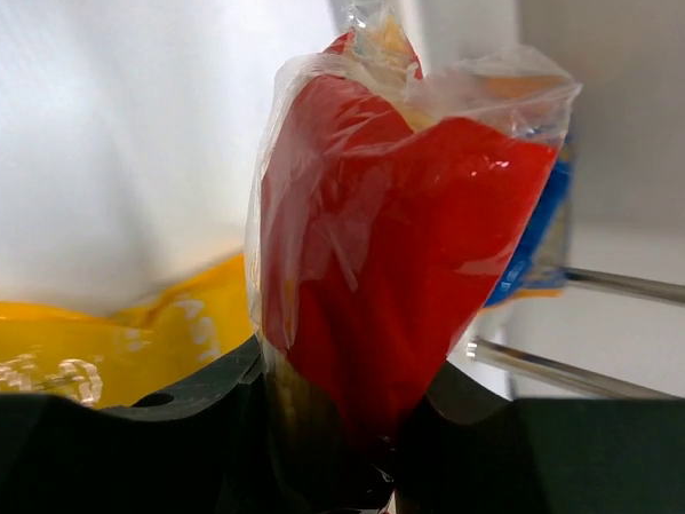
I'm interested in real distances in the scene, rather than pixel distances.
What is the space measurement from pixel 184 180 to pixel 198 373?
0.226 meters

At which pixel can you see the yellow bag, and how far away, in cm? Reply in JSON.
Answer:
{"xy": [121, 344], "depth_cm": 24.5}

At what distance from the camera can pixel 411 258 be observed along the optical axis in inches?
2.74

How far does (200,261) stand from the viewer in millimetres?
310

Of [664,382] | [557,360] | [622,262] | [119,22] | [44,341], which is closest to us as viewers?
[44,341]

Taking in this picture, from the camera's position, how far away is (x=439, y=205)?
6.7 cm

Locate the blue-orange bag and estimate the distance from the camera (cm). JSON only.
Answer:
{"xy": [542, 228], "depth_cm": 39.6}

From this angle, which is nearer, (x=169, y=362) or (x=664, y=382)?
(x=169, y=362)

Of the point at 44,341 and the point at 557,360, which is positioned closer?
the point at 44,341

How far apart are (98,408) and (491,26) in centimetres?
43.1

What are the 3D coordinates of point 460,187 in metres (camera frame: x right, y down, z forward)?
(0.018, -0.010, 0.067)

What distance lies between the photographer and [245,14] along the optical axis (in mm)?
304

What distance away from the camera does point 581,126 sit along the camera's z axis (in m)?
0.480

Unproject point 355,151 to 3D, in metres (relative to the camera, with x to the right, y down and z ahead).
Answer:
(0.002, -0.017, 0.072)

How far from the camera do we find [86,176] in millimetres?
251

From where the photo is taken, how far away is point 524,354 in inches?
17.92

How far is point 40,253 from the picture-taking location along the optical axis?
0.791ft

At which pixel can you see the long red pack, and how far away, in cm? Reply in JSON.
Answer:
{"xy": [405, 239], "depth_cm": 6.9}

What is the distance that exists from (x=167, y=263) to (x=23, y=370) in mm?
100

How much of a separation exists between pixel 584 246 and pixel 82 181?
51.7cm
